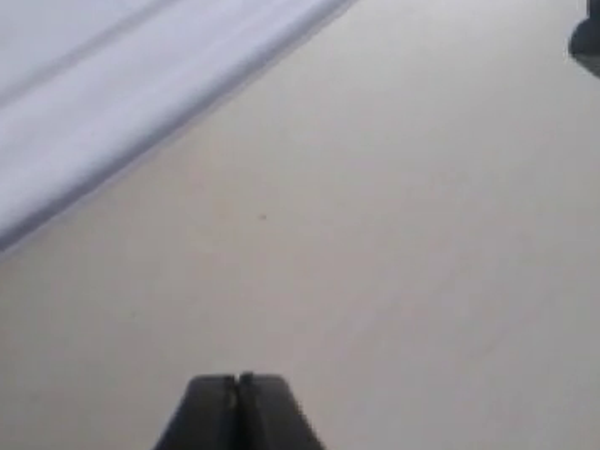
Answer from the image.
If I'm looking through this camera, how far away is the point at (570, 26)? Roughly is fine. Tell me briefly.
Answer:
Estimated at 259 mm.
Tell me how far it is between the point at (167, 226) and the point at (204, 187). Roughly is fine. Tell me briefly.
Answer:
Looks like 13 mm.
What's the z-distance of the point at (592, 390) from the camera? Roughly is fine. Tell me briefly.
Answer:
About 246 mm.
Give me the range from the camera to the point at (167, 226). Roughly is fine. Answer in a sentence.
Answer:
It's 182 mm away.
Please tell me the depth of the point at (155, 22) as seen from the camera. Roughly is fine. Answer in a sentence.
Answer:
The depth is 182 mm.
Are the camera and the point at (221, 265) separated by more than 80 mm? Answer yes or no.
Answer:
yes
